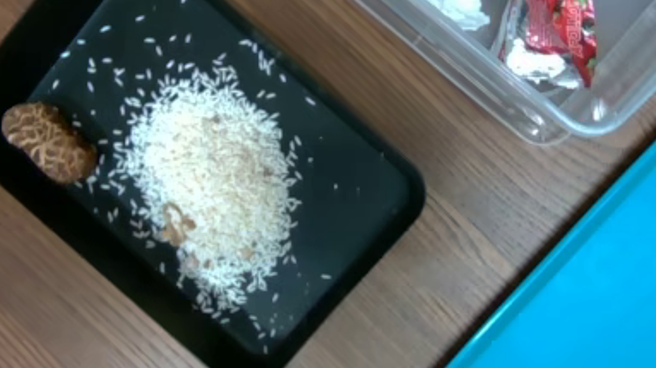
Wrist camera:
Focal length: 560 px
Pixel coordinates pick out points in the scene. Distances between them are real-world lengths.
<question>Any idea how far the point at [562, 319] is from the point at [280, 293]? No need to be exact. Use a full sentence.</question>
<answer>Taking depth into account, the point at [562, 319] and the point at [280, 293] are 20 centimeters apart.</answer>
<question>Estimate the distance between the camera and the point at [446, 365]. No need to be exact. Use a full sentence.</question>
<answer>The distance from the camera to the point at [446, 365] comes out to 38 centimeters.</answer>
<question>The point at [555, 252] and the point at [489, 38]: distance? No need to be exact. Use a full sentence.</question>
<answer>The distance separating the point at [555, 252] and the point at [489, 38] is roughly 15 centimeters.</answer>
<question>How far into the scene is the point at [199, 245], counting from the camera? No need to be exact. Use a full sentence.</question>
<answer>Measured from the camera, the point at [199, 245] is 40 centimeters away.</answer>
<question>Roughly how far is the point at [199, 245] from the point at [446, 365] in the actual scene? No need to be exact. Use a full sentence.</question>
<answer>The real-world distance between the point at [199, 245] and the point at [446, 365] is approximately 19 centimeters.</answer>
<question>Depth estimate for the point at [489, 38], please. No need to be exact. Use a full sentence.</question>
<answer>The depth of the point at [489, 38] is 36 centimeters.</answer>
